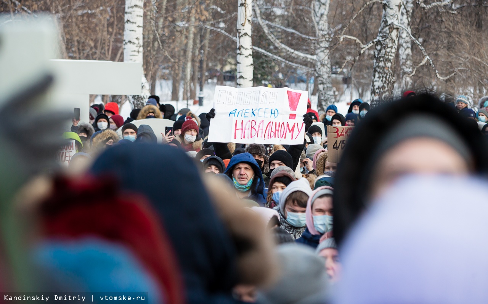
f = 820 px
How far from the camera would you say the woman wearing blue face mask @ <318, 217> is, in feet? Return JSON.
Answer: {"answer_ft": 15.8}
